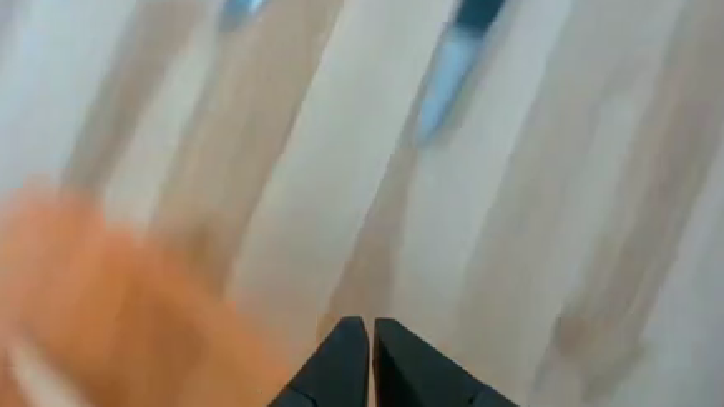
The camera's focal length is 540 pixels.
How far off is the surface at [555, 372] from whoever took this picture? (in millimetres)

The estimated depth of the surface at [555, 372] from the camera is 230 millimetres.

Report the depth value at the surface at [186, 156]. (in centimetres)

The range from the camera to the surface at [186, 156] is 23.4 centimetres.

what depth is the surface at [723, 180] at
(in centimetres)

The surface at [723, 180] is at a depth of 24.1 centimetres.

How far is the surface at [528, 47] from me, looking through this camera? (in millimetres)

The distance from the camera to the surface at [528, 47] is 244 millimetres.

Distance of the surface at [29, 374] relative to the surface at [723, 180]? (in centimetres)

The straight-line distance between the surface at [723, 180] and the surface at [29, 374] is 31.3 centimetres.

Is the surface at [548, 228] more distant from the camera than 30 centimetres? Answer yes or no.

no

